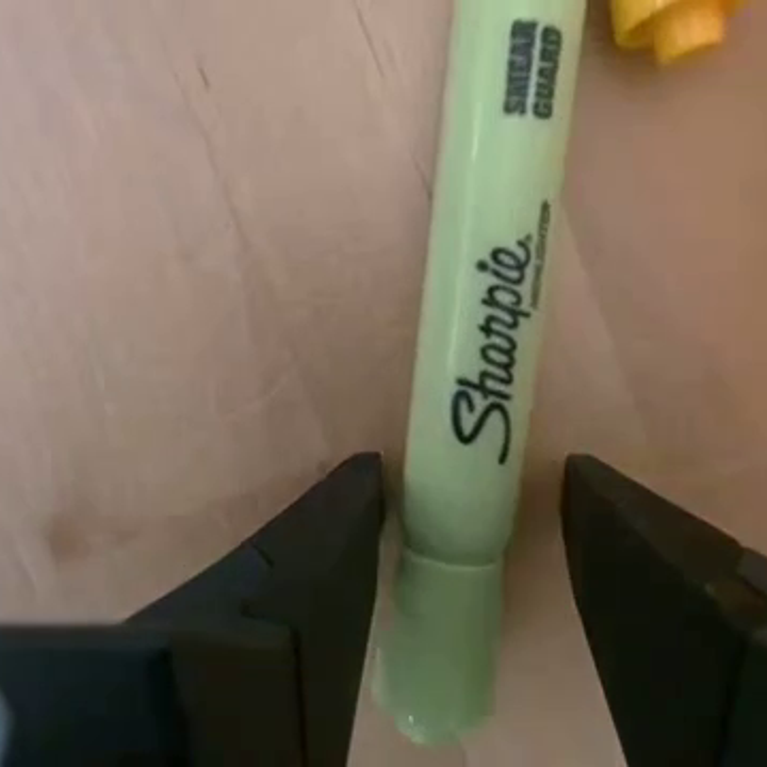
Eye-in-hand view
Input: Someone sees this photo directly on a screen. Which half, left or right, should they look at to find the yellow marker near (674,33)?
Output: Right
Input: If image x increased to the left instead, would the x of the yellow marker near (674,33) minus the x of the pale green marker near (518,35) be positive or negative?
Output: Negative
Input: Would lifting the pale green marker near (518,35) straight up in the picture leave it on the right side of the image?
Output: Yes
